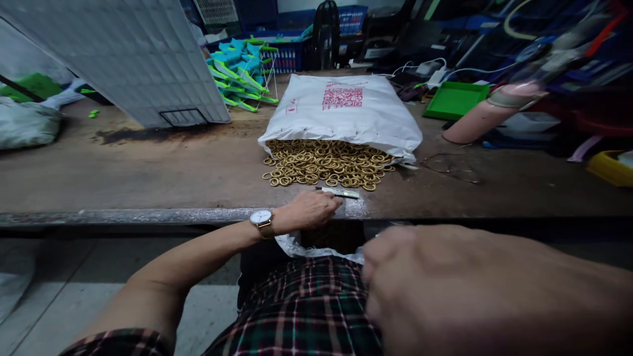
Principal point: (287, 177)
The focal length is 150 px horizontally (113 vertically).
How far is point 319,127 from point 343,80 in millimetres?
660

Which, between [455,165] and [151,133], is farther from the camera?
[151,133]

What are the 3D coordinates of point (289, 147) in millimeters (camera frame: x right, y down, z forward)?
(5, -122, 478)

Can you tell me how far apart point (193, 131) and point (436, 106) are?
0.934 meters

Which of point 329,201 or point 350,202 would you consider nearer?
point 329,201

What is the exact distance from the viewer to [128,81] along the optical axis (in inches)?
18.43

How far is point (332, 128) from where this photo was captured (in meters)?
0.396

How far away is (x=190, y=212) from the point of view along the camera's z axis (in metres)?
0.385

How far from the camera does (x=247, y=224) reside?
0.725 feet

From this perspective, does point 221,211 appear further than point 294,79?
No

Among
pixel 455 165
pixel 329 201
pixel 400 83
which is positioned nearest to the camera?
pixel 329 201

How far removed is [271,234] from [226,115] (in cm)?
61.7

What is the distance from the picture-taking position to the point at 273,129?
42.5 centimetres

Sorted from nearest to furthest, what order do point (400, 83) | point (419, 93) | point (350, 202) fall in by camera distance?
point (350, 202) → point (419, 93) → point (400, 83)

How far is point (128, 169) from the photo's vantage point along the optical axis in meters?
0.502

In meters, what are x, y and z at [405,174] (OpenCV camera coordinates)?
(0.315, -0.009, 0.412)

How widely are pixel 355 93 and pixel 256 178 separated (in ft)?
1.824

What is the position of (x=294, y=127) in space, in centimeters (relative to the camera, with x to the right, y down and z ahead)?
(1.6, -17.5, 40.3)

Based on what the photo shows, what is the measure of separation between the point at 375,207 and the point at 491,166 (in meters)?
0.380

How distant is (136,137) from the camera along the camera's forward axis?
2.095 ft

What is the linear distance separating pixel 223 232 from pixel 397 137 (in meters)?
0.503

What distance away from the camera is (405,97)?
25.25 inches

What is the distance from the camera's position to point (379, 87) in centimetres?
71.2
